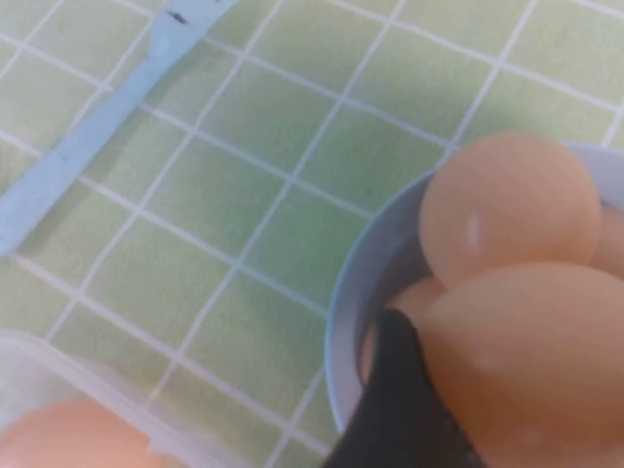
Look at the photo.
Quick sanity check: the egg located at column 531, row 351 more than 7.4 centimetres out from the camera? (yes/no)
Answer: yes
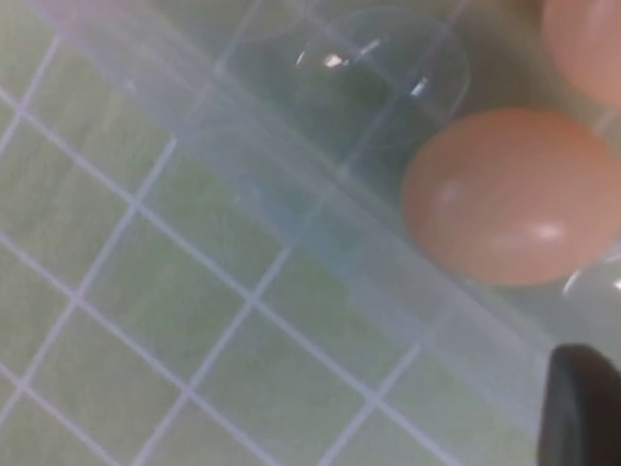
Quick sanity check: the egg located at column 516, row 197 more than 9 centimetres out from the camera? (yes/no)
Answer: yes
